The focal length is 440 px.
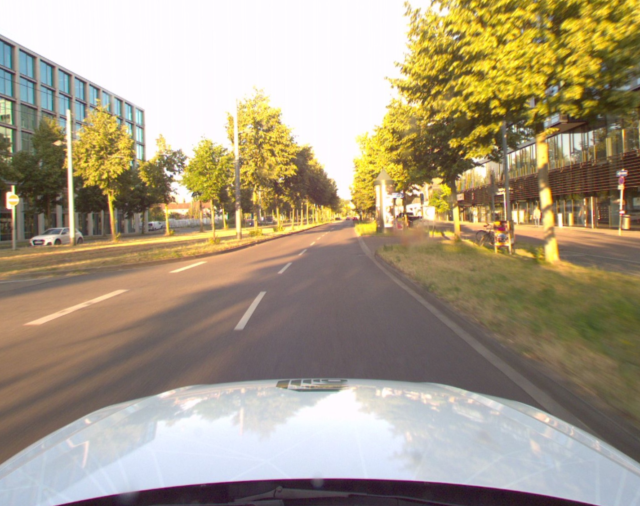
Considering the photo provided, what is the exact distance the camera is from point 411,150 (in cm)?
2066

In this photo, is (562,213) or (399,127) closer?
(399,127)

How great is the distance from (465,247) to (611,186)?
782 inches

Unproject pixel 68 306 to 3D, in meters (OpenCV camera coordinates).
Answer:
(-4.42, 0.92, 7.61)

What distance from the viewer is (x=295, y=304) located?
775 centimetres

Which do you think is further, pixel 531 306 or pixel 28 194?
pixel 28 194

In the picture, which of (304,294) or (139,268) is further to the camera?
(139,268)

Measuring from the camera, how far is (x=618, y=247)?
1810 centimetres

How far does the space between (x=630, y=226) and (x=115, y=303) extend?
106 feet

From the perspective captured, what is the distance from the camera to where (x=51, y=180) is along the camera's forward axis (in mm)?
40356

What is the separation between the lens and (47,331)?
5987 mm

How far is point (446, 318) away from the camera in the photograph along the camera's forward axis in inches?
260

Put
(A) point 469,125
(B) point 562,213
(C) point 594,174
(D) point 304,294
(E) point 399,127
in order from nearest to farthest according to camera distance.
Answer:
(D) point 304,294, (A) point 469,125, (E) point 399,127, (C) point 594,174, (B) point 562,213

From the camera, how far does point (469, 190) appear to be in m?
67.1

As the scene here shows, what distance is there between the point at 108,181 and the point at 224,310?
2884 centimetres

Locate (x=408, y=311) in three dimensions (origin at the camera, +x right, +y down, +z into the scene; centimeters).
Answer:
(138, 89, 708)

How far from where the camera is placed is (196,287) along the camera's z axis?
9.75 meters

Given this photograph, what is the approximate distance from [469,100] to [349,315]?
19.0ft

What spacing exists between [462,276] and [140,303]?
631 centimetres

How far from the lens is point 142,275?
11.8 m

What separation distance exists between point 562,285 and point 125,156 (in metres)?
30.8

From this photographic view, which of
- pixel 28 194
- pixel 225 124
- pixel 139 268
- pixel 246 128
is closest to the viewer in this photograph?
pixel 139 268

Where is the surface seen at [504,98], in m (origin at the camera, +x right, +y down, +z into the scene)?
(4.09, -3.41, 9.60)
